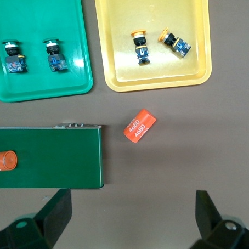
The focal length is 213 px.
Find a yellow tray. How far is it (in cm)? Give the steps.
Position in the image: (148, 8)
Edges: (99, 39), (210, 32)
Size in the image = sqrt((210 - 99)^2 + (39 - 32)^2) = 111 px
Real size: about 26.8 cm
Distance = focal length * real size / size in the image = 213 * 26.8 / 111 = 51.4 cm
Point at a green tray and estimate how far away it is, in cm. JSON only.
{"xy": [28, 8], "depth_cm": 52.2}
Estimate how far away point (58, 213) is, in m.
0.13
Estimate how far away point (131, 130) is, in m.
0.53
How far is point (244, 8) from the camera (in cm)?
52.2
